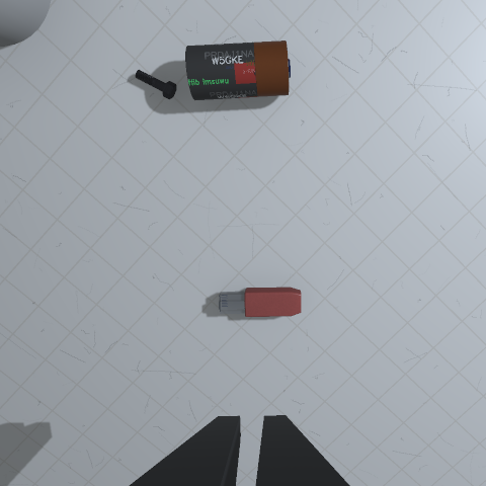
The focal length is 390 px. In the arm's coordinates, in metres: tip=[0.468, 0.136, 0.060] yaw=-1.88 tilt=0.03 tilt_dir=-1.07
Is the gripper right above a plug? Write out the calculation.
Plug: at (261, 302)
Going straight down, the gripper lands at: (262, 311)
Gap right in the image ≈ 0.000 m
Gap up in the image ≈ 0.005 m
Image right, in the arm's axes = (cos(yaw), sin(yaw)) = (cos(-1.88), sin(-1.88)) = (-0.304, -0.953)
Image up, in the arm's axes = (-sin(yaw), cos(yaw)) = (0.953, -0.304)
Move = gap right × image right + gap up × image up = 0.000 × (-0.304, -0.953) + 0.005 × (0.953, -0.304) = (0.005, -0.002) m
Goal = tip + move = (0.468, 0.136) + (0.005, -0.002) = (0.473, 0.134) m
Length of the move = √(0.005² + (-0.002)²) = 0.005 m
Lined up (within 0.02 m)? 0.005 < 0.02, so yes
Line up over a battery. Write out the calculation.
Battery: at (238, 70)
Going straight down, the gripper lands at: (262, 311)
Gap right in the image ≈ -0.009 m
Gap up in the image ≈ 0.128 m
Image right, in the arm's axes = (cos(yaw), sin(yaw)) = (cos(-1.88), sin(-1.88)) = (-0.304, -0.953)
Image up, in the arm's axes = (-sin(yaw), cos(yaw)) = (0.953, -0.304)
Move = gap right × image right + gap up × image up = -0.009 × (-0.304, -0.953) + 0.128 × (0.953, -0.304) = (0.125, -0.030) m
Goal = tip + move = (0.468, 0.136) + (0.125, -0.030) = (0.593, 0.106) m
Length of the move = √(0.125² + (-0.030)²) = 0.129 m
Lined up to begin with (within 0.02 m)? 0.129 ≥ 0.02, so no
